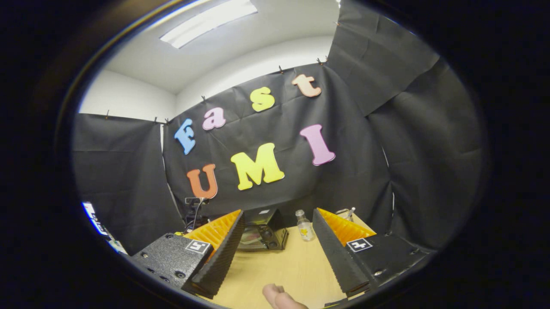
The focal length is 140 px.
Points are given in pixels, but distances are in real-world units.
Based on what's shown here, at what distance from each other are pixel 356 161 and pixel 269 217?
660 millimetres

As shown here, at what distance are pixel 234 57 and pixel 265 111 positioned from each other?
1553 mm

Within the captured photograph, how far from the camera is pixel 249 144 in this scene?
3.180ft

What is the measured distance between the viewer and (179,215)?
2.624 feet

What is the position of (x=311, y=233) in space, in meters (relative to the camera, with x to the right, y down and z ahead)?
(0.159, 0.399, 0.532)

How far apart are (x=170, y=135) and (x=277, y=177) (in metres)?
1.22

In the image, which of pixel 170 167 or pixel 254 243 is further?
pixel 170 167

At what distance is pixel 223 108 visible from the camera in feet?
3.45

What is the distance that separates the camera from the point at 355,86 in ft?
2.48

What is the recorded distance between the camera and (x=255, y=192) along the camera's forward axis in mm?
909

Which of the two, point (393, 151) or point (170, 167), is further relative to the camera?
point (170, 167)

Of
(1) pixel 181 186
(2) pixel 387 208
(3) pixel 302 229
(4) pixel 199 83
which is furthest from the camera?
(4) pixel 199 83

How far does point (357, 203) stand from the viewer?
759 millimetres

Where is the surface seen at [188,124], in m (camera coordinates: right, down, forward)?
(-0.842, -0.356, 1.092)

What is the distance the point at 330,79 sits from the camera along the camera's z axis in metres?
0.91

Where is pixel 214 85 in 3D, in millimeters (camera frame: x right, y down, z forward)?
(-824, -1084, 1469)

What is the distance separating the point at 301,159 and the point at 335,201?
39.2 cm

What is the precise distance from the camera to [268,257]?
46.8cm

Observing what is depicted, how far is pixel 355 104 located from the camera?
82.7 cm

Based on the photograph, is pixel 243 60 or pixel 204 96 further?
pixel 243 60

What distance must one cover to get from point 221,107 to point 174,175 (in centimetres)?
86.3

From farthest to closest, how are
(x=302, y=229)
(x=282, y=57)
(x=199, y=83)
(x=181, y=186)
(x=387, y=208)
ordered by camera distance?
(x=199, y=83), (x=282, y=57), (x=181, y=186), (x=387, y=208), (x=302, y=229)

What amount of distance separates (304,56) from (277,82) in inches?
33.57
